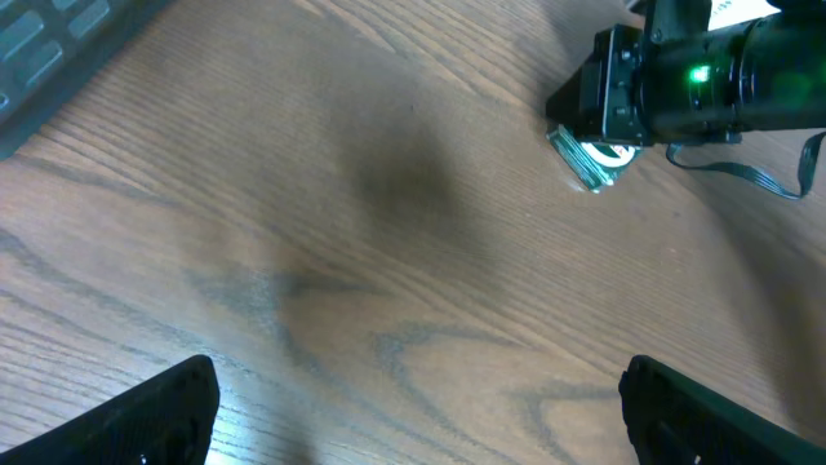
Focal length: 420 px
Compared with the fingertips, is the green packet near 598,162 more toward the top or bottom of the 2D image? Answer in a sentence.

The green packet near 598,162 is closer to the top edge than the fingertips.

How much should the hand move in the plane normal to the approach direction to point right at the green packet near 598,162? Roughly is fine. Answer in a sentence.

To line the gripper up with the green packet near 598,162 in its own frame, it should move 14 centimeters right and 2 centimeters down.

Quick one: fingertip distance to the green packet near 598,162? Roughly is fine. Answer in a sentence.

The gap between the jaw tips and the green packet near 598,162 is about 29 centimeters.

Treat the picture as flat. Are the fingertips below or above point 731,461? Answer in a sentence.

The fingertips appear above point 731,461 in the picture.

